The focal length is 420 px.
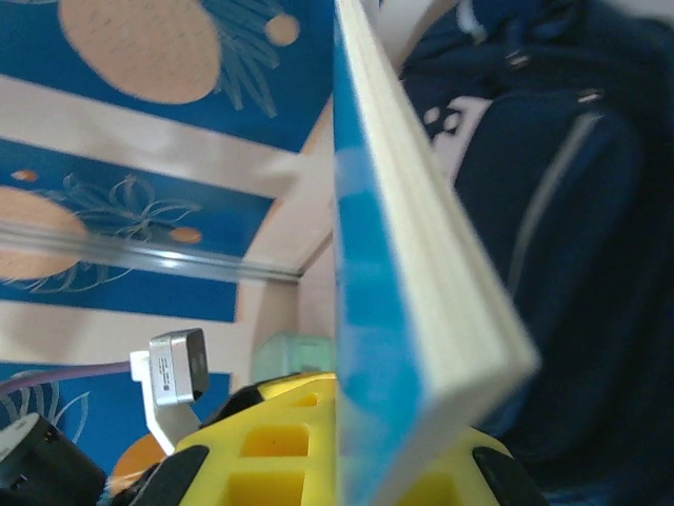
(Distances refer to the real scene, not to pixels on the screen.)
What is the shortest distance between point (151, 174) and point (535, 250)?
607 millimetres

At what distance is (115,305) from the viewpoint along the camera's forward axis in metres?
0.819

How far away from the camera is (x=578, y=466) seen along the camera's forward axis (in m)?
0.234

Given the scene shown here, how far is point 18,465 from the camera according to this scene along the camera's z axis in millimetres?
213

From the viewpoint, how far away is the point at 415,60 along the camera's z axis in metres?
0.458

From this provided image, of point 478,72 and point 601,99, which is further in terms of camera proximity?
point 478,72

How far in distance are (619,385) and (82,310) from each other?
0.855m

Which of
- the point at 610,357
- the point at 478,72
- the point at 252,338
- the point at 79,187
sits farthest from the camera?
the point at 252,338

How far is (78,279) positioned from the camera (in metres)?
0.808

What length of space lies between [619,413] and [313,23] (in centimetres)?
45.4

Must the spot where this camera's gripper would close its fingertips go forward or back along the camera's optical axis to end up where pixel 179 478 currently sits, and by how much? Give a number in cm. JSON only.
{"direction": "back", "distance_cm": 3.8}

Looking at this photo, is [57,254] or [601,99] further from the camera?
[57,254]

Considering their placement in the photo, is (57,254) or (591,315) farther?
(57,254)

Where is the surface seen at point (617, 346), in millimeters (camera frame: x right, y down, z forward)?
(153, 50, 221)

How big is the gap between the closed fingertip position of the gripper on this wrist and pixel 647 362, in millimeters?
200

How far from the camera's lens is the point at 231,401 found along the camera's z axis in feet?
0.994

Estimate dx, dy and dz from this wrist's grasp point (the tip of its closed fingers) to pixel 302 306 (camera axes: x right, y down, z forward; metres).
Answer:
(-0.072, 0.084, 0.821)

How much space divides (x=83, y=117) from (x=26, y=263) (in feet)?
1.263

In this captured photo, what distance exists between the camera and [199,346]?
26.9cm

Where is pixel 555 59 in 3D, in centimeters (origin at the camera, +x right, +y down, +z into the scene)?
(15.3, -13.4, 28.4)

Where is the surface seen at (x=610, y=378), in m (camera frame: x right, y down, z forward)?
(0.152, 0.070, 0.227)

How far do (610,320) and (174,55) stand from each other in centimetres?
50.8

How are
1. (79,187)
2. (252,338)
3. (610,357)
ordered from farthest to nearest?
(252,338) > (79,187) > (610,357)

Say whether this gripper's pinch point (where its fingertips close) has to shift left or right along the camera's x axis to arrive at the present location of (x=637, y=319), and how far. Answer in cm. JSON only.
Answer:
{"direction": "right", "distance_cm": 15.7}

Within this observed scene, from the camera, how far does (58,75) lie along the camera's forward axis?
50.5 cm

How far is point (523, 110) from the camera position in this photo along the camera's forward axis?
29.9 centimetres

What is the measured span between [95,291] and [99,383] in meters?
0.179
